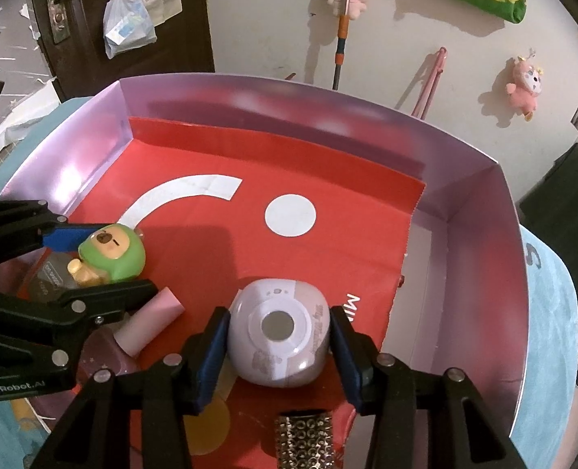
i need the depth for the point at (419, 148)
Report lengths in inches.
5.2in

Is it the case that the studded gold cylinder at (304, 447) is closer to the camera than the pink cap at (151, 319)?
Yes

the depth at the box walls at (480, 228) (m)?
0.115m

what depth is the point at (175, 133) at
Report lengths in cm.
17.9cm

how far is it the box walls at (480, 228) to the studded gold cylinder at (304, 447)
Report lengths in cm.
14.5cm

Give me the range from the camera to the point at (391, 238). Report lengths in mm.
148mm

